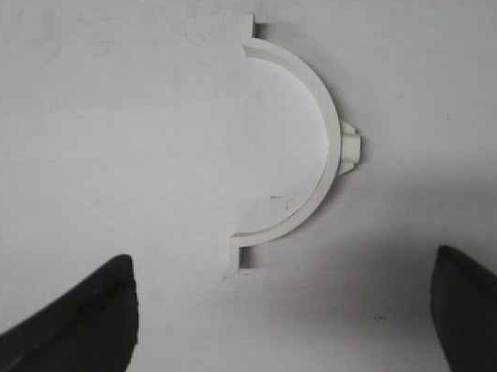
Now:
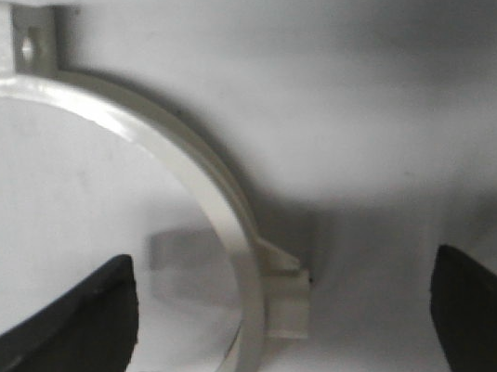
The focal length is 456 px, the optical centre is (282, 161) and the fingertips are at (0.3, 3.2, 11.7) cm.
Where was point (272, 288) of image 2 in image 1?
[344, 137]
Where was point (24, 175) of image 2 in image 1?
[232, 93]
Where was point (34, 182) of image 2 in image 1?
[236, 96]
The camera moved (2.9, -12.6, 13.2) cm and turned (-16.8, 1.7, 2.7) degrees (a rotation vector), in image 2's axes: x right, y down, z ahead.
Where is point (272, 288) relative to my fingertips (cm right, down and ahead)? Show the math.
In image 1: (344, 137)
Lens distortion: small
Corrected for the turn = (344, 137) rotated by (16.8, -1.7, -2.7) degrees = (329, -6)
Parallax in y = -6 - 288 = -294 px
Pixels from centre = -6 - 161 = -167 px
Depth = (focal length * move down - pixels from centre * move ahead) / parallax = (456 * (-12.6) - (-167) * 13.2) / (-294) = (-5745.6 - (-2204.4)) / (-294) = -3541.2 / (-294) = 12.0 cm
Right of the camera = (x - centre x) * depth / focal length = (272 - 282) * 12.0 / 456 = -0.3 cm
Down from the camera = (y - centre y) * depth / focal length = (288 - 161) * 12.0 / 456 = 3.3 cm
From the fingertips = (right, down, depth) - fingertips = (-0.3, 3.3, 12.0) - (0.3, 3.2, 11.7) = (-0.6, 0.1, 0.3) cm
Is that point where the fingertips would close? yes
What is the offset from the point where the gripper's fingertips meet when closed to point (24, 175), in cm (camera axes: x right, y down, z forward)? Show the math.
In image 1: (232, 93)
Lens distortion: small
Corrected for the turn = (232, 93) rotated by (16.8, -1.7, -2.7) degrees = (206, -52)
Parallax in y = -52 - 175 = -227 px
Pixels from centre = -52 - 161 = -213 px
Depth = (focal length * move down - pixels from centre * move ahead) / parallax = (456 * (-12.6) - (-213) * 13.2) / (-227) = (-5745.6 - (-2811.6)) / (-227) = -2934 / (-227) = 12.9 cm
Right of the camera = (x - centre x) * depth / focal length = (24 - 282) * 12.9 / 456 = -7.3 cm
Down from the camera = (y - centre y) * depth / focal length = (175 - 161) * 12.9 / 456 = 0.4 cm
From the fingertips = (right, down, depth) - fingertips = (-7.3, 0.4, 12.9) - (0.3, 3.2, 11.7) = (-7.6, -2.8, 1.2) cm
Is that point where the fingertips would close? no
